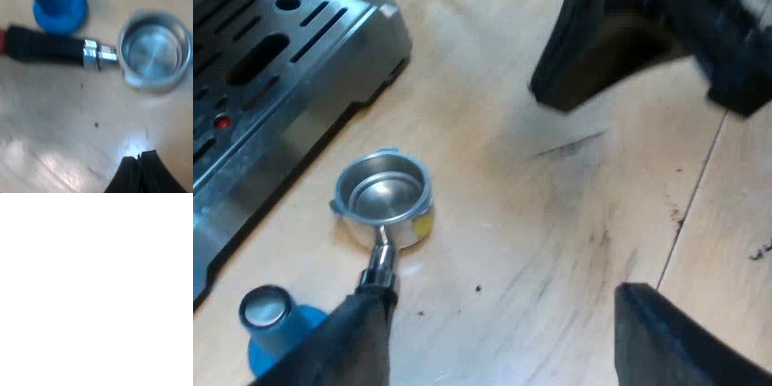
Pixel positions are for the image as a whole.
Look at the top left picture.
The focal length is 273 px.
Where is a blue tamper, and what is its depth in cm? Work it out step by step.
Location: (58, 14)
Edge pixels: (34, 17), (86, 17)
Apparent size = 86 - 34 = 52 px
Actual size: about 4.6 cm
Depth = focal length * actual size / apparent size = 273 * 4.6 / 52 = 24.1 cm
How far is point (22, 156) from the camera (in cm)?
25.3
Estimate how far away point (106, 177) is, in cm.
24.5
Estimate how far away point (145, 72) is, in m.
0.23
